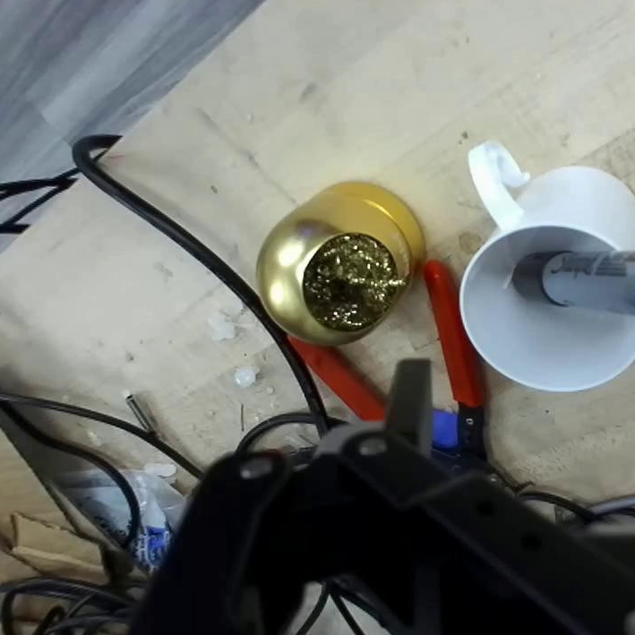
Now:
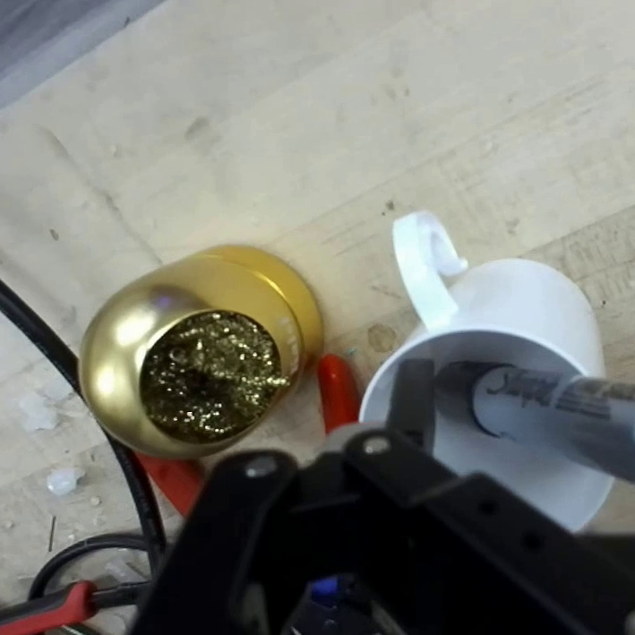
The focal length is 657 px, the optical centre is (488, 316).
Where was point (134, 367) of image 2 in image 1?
[297, 280]
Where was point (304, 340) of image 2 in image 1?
[411, 250]
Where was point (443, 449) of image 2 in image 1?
[525, 321]
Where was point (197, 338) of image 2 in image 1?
[335, 256]
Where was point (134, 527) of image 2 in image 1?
[302, 407]
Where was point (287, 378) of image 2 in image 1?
[402, 279]
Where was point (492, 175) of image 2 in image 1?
[543, 99]
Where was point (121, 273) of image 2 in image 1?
[267, 214]
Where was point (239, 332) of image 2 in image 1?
[364, 248]
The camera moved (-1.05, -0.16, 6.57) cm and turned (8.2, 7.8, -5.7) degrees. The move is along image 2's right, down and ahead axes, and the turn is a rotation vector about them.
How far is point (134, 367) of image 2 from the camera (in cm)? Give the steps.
Match in image 1: (297, 280)
Lens distortion: small
Without the rotation = (297, 280) rotated by (-8.2, -7.8, 5.7) degrees = (195, 350)
Shift in x = 195 - 134 = 61 px
Pixels from centre = 195 - 488 = -293 px
Depth = (focal length * move right - pixels from centre * move ahead) / shift = (657 * (-1.05) - (-293) * 6.57) / 61 = (-689.85 - (-1925.01)) / 61 = 1235.16 / 61 = 20.2 cm
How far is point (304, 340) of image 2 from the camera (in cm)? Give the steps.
Match in image 1: (411, 250)
Lens distortion: small
Without the rotation = (411, 250) rotated by (-8.2, -7.8, 5.7) degrees = (321, 332)
Shift in x = 321 - 304 = 17 px
Pixels from centre = 321 - 488 = -167 px
Depth = (focal length * move right - pixels from centre * move ahead) / shift = (657 * (-1.05) - (-167) * 6.57) / 17 = (-689.85 - (-1097.19)) / 17 = 407.34 / 17 = 24.0 cm
